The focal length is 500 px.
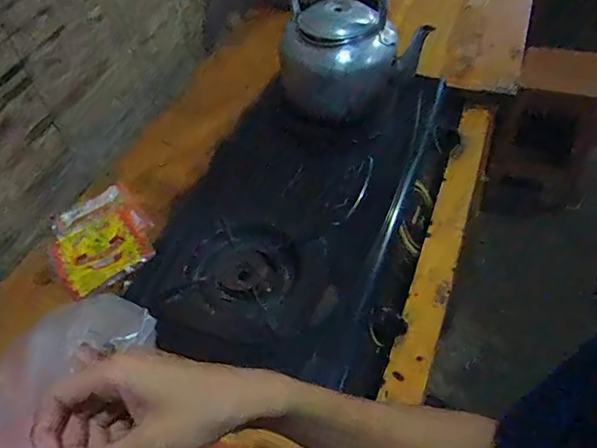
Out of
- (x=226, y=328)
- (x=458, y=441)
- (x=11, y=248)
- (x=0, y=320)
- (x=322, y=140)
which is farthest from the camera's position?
(x=322, y=140)

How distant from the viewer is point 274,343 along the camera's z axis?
0.66m

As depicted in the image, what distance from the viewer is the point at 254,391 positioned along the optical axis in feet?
1.09

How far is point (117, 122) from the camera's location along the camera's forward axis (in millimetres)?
991

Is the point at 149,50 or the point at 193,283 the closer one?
the point at 193,283

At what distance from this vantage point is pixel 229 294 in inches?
27.71

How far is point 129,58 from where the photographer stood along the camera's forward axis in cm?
100.5

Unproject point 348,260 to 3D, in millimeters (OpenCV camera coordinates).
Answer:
(77, 56, 766)

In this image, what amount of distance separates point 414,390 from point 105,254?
50.7 centimetres

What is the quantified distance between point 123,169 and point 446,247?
2.075 feet

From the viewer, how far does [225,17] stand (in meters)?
1.26

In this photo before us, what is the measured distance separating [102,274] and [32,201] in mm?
208

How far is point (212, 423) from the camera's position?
31.7 cm

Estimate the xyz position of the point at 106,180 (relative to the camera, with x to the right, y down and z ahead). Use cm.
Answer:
(-36.9, -8.3, 97.5)

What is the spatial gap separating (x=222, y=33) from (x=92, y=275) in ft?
2.61

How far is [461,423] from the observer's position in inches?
15.95

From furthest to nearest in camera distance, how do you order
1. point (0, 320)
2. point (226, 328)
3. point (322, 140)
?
point (322, 140)
point (0, 320)
point (226, 328)

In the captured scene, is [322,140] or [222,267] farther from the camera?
[322,140]

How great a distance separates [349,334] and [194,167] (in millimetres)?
526

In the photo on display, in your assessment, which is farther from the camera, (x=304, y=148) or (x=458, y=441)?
(x=304, y=148)

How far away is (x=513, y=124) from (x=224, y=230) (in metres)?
0.69

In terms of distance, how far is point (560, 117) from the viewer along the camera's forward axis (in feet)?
3.63

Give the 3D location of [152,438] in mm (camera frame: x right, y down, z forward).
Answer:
(-89, 130, 306)
